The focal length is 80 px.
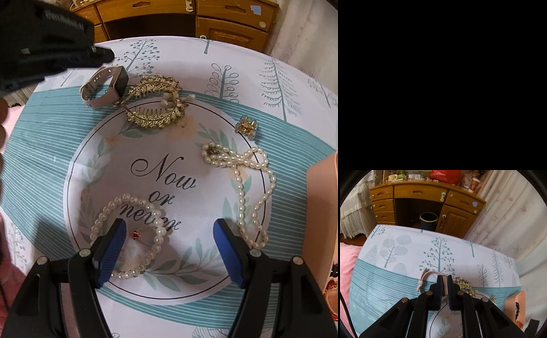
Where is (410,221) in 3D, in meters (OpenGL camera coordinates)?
(-0.534, 0.596, -1.130)

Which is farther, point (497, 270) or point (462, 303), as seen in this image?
point (497, 270)

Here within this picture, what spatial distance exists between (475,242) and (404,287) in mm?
717

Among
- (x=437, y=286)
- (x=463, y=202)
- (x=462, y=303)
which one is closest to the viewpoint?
(x=462, y=303)

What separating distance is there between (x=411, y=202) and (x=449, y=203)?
2.072 ft

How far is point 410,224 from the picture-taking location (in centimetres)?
110.0

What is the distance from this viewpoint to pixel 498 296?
188 mm

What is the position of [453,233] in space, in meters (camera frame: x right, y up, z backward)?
(0.120, 0.286, -0.895)

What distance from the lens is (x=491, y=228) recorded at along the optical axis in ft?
1.661

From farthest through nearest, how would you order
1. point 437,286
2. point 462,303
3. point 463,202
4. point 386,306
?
1. point 463,202
2. point 386,306
3. point 437,286
4. point 462,303

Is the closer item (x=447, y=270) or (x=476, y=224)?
(x=447, y=270)

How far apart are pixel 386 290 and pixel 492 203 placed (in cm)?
81.6

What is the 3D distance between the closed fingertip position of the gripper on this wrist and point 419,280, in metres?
0.057

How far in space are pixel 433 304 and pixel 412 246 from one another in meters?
0.165

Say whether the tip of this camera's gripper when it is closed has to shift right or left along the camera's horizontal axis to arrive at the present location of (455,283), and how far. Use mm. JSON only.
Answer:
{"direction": "right", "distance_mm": 28}

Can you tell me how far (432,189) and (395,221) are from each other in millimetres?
562

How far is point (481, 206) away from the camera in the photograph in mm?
558

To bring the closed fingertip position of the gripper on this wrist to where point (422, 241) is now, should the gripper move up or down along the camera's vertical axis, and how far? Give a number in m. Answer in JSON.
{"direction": "up", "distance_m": 0.080}

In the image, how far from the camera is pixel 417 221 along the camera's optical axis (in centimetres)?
116.3

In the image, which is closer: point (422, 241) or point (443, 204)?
point (422, 241)

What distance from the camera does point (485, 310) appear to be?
0.050 meters

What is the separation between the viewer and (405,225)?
1.054m

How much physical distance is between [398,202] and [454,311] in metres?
0.979

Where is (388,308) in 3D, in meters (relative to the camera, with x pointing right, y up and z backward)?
(-0.115, -0.106, -0.112)

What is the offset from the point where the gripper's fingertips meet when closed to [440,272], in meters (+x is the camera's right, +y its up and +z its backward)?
(-0.005, 0.000, -0.050)

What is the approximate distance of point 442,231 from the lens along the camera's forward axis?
884mm

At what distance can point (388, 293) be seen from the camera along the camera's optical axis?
0.128 m
